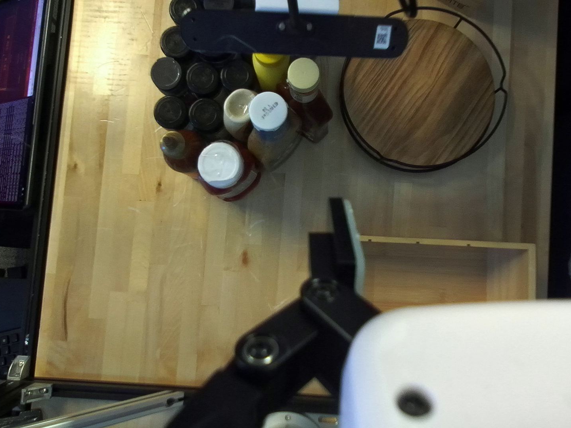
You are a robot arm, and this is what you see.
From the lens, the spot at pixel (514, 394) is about 2.7 in away.
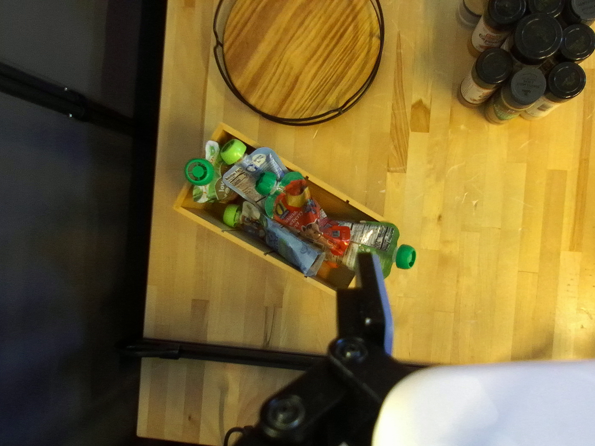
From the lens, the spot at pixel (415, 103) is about 24.8 in away.
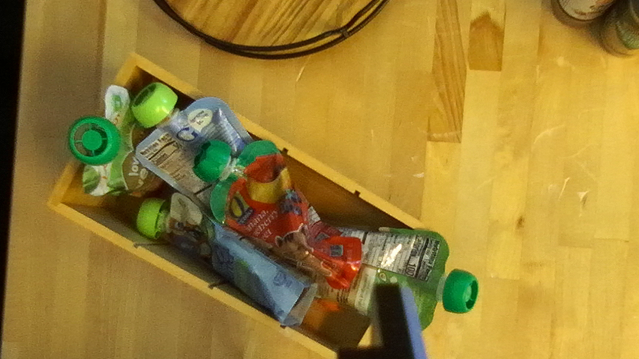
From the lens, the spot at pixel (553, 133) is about 25.1 in away.
